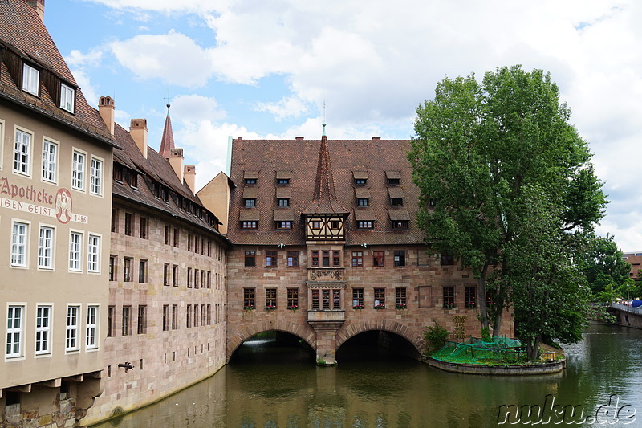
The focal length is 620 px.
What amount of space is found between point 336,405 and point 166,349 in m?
8.40

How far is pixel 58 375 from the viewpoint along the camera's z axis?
18281 millimetres

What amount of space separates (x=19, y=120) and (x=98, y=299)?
6275 mm

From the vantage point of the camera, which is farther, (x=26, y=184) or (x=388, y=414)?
(x=388, y=414)

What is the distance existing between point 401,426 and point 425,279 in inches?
809

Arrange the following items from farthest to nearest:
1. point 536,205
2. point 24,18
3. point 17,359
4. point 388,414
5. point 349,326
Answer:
point 349,326 → point 536,205 → point 388,414 → point 24,18 → point 17,359

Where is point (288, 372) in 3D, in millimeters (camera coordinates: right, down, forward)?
(-2058, 10064, 39375)

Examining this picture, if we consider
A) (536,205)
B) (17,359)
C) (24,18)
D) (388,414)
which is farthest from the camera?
(536,205)

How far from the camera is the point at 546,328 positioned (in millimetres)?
36906

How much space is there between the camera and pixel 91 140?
811 inches

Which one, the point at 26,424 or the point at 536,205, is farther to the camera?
the point at 536,205

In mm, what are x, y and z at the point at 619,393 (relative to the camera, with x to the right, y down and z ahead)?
(14628, 8796, 30422)

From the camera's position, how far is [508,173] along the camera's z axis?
131ft

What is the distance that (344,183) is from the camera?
48.6 meters

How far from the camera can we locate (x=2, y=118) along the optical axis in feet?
54.9

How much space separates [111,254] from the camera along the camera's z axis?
79.5 feet

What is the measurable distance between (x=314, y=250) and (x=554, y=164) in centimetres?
1704

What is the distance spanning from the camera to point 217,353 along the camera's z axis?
3947cm

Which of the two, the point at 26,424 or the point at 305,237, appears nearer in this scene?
the point at 26,424

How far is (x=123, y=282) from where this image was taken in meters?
25.1

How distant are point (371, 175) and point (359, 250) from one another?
7.18 meters

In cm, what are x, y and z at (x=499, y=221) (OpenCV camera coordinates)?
(1184, 48, 4122)

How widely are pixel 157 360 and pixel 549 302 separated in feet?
75.0
